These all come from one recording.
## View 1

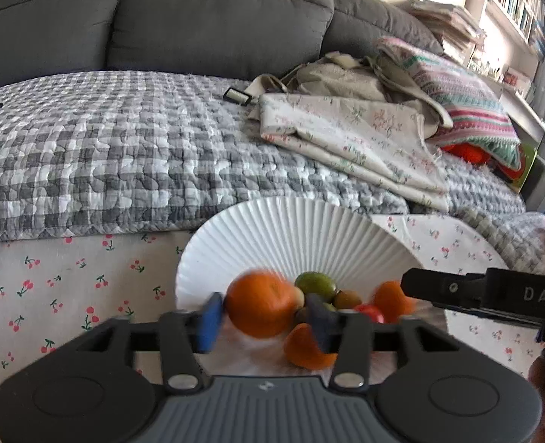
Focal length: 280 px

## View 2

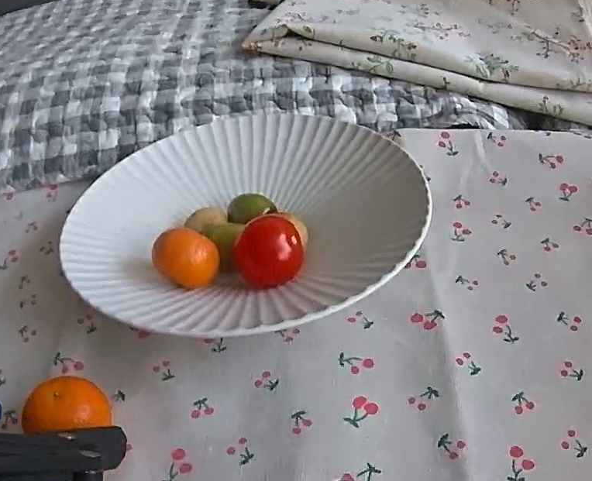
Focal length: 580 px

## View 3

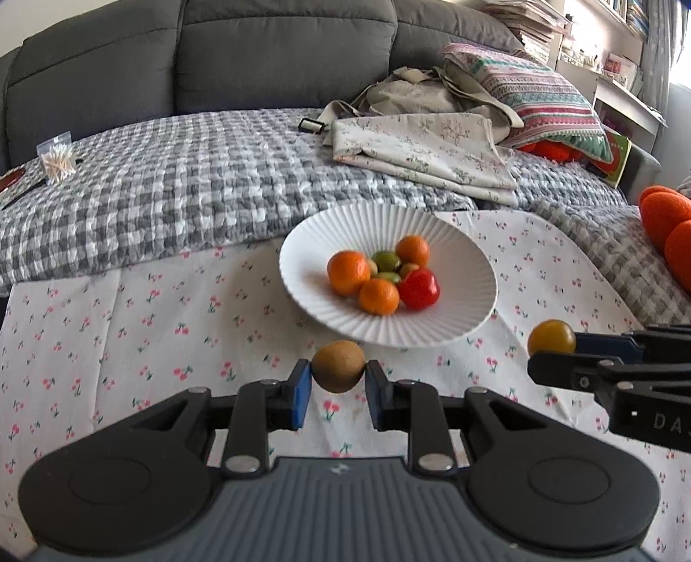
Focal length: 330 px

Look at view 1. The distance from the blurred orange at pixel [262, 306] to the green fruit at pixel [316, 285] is 8.8cm.
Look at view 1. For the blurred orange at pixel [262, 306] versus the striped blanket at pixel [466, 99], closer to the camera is the blurred orange.
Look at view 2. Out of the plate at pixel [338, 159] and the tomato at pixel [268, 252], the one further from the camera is the plate.
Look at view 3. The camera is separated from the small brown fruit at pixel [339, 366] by 13.7cm.
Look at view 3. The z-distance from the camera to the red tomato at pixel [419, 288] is 29.7cm.
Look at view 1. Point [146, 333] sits 8.3cm from the camera.
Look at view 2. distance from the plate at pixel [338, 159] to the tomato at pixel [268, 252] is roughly 11.0cm
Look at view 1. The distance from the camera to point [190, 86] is 53.3cm.
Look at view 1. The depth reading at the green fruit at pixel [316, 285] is 21.5cm.
